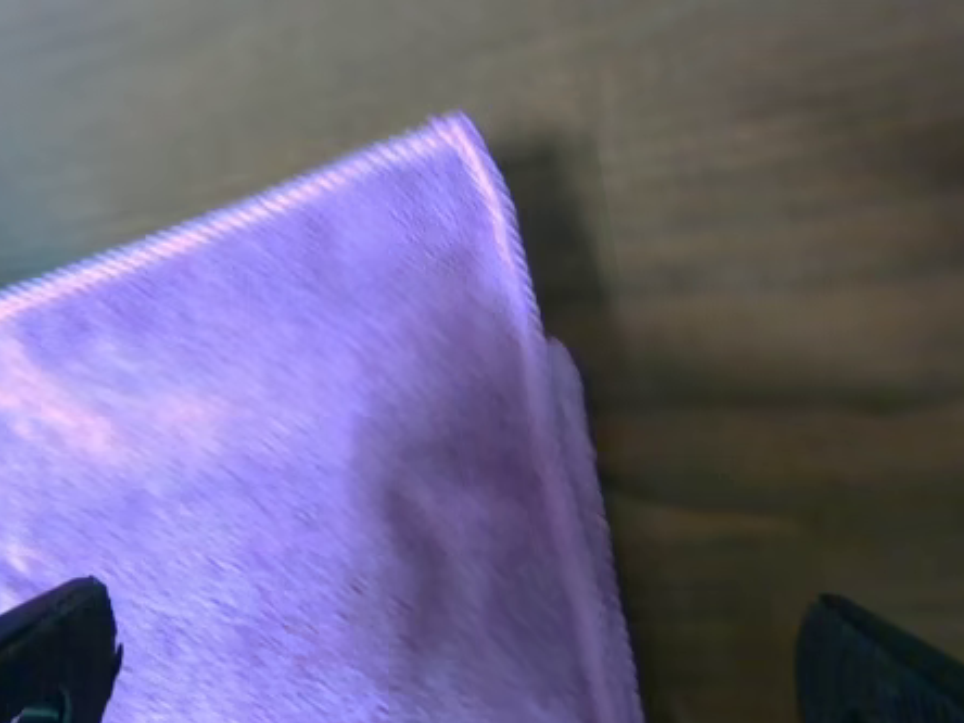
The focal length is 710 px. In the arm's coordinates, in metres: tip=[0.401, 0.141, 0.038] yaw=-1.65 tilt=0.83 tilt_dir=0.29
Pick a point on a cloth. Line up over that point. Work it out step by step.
Cloth: at (248, 422)
Spot straight below the gripper: (538, 641)
Gap right in the image: about -0.072 m
Gap up in the image: about 0.051 m
Image right, in the arm's axes = (cos(yaw), sin(yaw)) = (cos(-1.65), sin(-1.65)) = (-0.079, -0.997)
Image up, in the arm's axes = (-sin(yaw), cos(yaw)) = (0.997, -0.079)
Move = gap right * image right + gap up * image up = -0.072 * (-0.079, -0.997) + 0.051 * (0.997, -0.079) = (0.057, 0.068) m
Target = tip + move = (0.401, 0.141) + (0.057, 0.068) = (0.458, 0.209) m
Distance to move = sqrt(0.057^2 + 0.068^2) = 0.089 m
Lined up before moving (within 0.02 m)? 0.089 >= 0.02, so no
